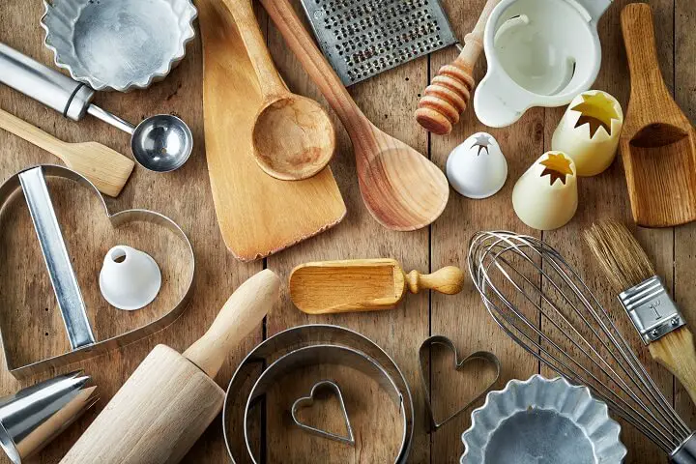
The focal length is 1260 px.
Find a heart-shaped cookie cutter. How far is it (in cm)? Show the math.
Pixel: (457, 367)
Opposite edges: (428, 430), (477, 351)
Size in pixels = √((477 - 428)² + (430 - 351)²) = 93 px
Real size ≈ 5.8 cm
Depth = focal length · real size / size in pixels = 1260 · 5.8 / 93 = 78.6 cm
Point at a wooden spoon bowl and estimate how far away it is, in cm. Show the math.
Pixel: (293, 137)
Opposite edges: (288, 94), (297, 180)
Size in pixels = √((297 - 288)² + (180 - 94)²) = 86 px
Real size ≈ 5.5 cm
Depth = focal length · real size / size in pixels = 1260 · 5.5 / 86 = 80.6 cm
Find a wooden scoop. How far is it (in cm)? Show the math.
Pixel: (363, 284)
Opposite edges: (290, 288), (462, 278)
Size in pixels = √((462 - 290)² + (288 - 278)²) = 172 px
Real size ≈ 10.8 cm
Depth = focal length · real size / size in pixels = 1260 · 10.8 / 172 = 79.1 cm
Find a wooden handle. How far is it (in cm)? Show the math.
Pixel: (235, 321)
Opposite edges: (197, 365), (275, 274)
Size in pixels = √((275 - 197)² + (365 - 274)²) = 120 px
Real size ≈ 7.1 cm
Depth = focal length · real size / size in pixels = 1260 · 7.1 / 120 = 74.5 cm
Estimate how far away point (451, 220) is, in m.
0.806
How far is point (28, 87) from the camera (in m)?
0.810
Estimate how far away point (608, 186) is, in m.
0.809
